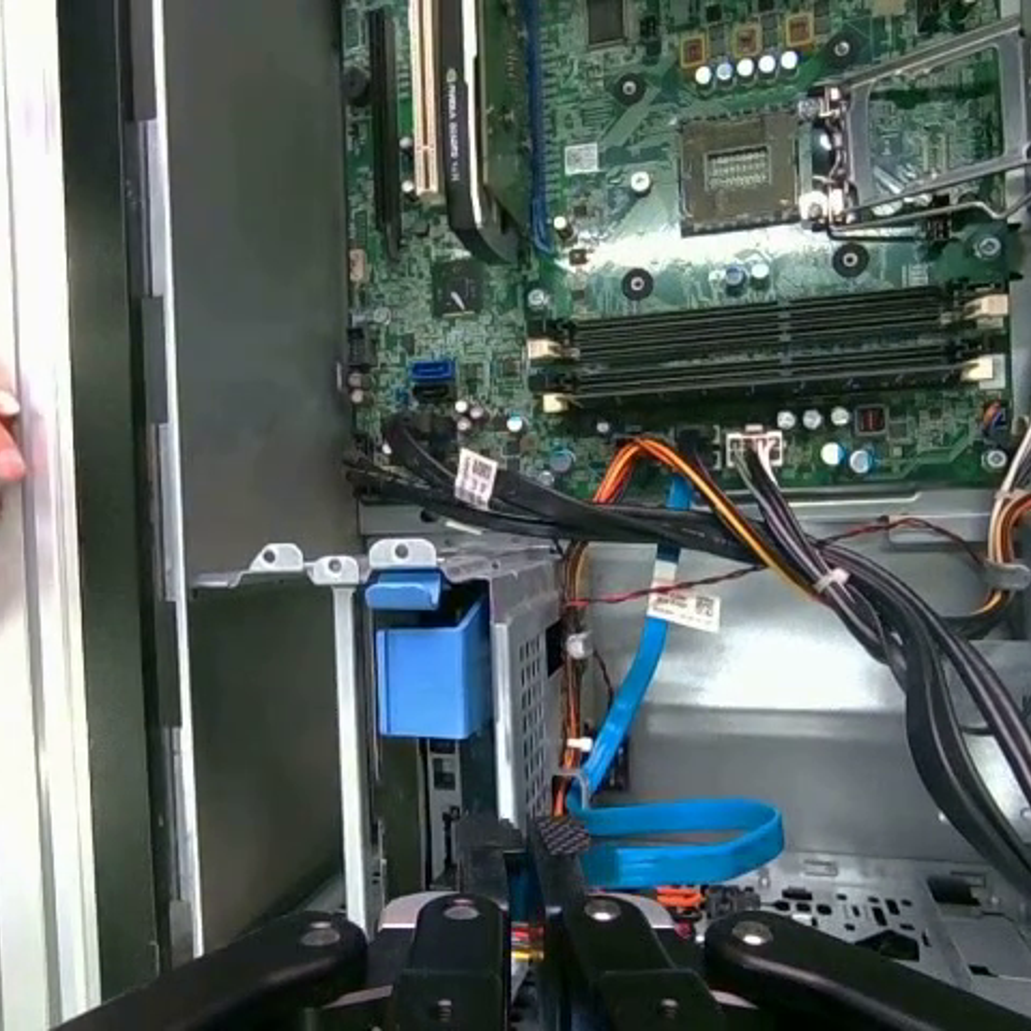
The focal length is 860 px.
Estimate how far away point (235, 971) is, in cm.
10.0
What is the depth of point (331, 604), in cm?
34.8
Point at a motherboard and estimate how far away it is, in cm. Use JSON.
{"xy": [613, 241], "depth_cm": 33.0}
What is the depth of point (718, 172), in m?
0.316
